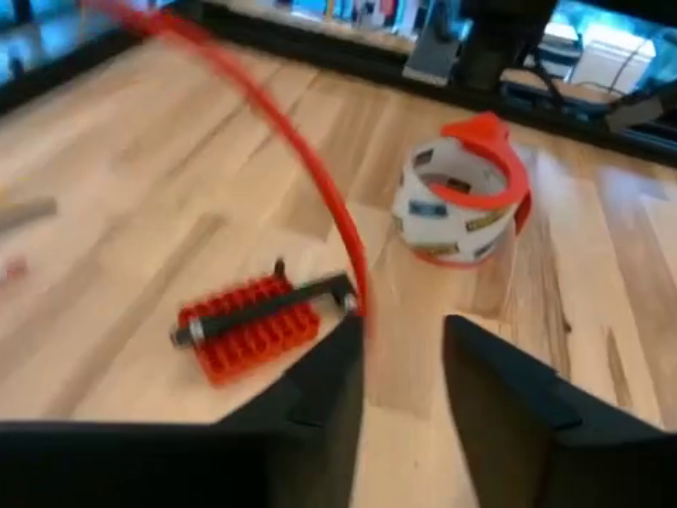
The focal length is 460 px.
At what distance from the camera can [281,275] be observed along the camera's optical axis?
266 mm

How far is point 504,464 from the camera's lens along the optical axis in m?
0.07

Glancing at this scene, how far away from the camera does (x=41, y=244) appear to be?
27.7 cm

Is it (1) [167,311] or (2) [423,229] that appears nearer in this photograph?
(1) [167,311]

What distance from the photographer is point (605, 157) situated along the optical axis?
1.575ft

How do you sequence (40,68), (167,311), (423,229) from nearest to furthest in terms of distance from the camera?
(167,311), (423,229), (40,68)

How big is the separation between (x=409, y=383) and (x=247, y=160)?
0.22 meters

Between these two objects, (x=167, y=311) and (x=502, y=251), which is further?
(x=502, y=251)

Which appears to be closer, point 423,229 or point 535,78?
point 423,229

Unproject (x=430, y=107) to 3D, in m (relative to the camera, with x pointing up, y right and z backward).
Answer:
(0.159, 0.101, -0.496)

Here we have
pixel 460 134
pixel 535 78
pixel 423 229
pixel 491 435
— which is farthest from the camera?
pixel 535 78

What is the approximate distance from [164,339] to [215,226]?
0.307 feet

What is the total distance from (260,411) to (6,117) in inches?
16.24

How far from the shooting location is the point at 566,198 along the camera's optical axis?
0.41 metres

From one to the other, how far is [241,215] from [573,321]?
236mm

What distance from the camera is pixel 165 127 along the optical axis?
15.34 inches

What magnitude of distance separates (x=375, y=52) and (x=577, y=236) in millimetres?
321

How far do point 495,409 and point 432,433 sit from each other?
17.0 cm

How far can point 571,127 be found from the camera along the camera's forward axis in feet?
1.60

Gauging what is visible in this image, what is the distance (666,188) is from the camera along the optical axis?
0.45m

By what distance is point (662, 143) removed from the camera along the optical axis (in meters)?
0.49

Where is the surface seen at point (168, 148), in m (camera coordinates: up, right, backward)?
(0.084, -0.135, -0.368)

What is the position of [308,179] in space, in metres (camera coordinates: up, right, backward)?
(0.059, -0.024, -0.365)
